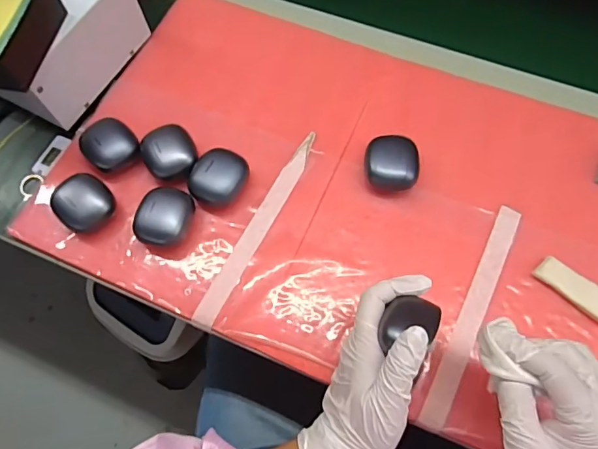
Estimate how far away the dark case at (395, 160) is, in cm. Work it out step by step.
Endpoints: (391, 134), (391, 192)
True span ~ 5.6 cm
Apparent span = 192 - 134 = 58 px
Focal length ~ 460 px
Distance from the camera = focal length * true span / apparent span = 460 * 5.6 / 58 = 44.4 cm
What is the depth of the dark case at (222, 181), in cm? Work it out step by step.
Endpoints: (232, 151), (204, 203)
True span ~ 5.7 cm
Apparent span = sqrt((232 - 204)**2 + (203 - 151)**2) = 59 px
Distance from the camera = focal length * true span / apparent span = 460 * 5.7 / 59 = 44.4 cm
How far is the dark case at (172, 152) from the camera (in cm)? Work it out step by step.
Endpoints: (140, 151), (197, 151)
True span ~ 5.6 cm
Apparent span = 197 - 140 = 57 px
Distance from the camera = focal length * true span / apparent span = 460 * 5.6 / 57 = 45.2 cm
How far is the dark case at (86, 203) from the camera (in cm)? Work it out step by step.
Endpoints: (61, 182), (104, 225)
True span ~ 5.7 cm
Apparent span = sqrt((104 - 61)**2 + (225 - 182)**2) = 61 px
Distance from the camera = focal length * true span / apparent span = 460 * 5.7 / 61 = 43.0 cm
